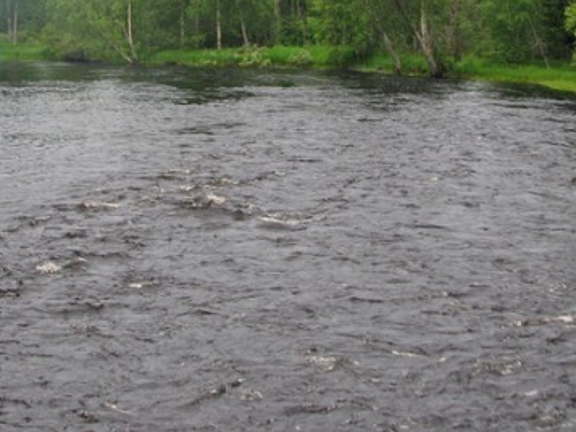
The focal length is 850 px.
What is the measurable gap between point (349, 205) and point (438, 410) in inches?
554

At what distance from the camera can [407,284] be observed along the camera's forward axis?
64.1 ft

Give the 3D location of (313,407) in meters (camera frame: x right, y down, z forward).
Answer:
(0.40, 2.99, 13.58)

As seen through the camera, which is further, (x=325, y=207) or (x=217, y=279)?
(x=325, y=207)

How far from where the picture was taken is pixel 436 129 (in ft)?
145

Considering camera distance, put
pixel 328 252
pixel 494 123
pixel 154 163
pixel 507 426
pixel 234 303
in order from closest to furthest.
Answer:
1. pixel 507 426
2. pixel 234 303
3. pixel 328 252
4. pixel 154 163
5. pixel 494 123

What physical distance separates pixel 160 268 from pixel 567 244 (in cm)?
1075

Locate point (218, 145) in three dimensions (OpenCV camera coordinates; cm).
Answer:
(-311, -315, 3787)

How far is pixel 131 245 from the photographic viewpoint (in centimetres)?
2217

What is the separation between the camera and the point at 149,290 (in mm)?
18803

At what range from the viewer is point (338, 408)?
13.5m

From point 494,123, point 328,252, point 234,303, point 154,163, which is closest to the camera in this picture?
point 234,303

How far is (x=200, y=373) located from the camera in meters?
14.6

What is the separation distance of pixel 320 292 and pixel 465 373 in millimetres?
4795

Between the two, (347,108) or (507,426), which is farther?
(347,108)

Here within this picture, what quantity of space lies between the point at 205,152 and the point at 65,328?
2021 cm

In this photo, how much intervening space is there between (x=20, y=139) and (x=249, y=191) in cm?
1624

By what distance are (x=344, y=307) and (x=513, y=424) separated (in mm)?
5564

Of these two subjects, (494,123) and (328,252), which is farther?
(494,123)

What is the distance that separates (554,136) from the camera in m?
42.3

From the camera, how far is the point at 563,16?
78109mm

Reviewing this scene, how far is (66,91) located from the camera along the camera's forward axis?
2628 inches

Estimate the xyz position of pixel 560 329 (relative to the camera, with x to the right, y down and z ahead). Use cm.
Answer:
(530, 220, 1690)
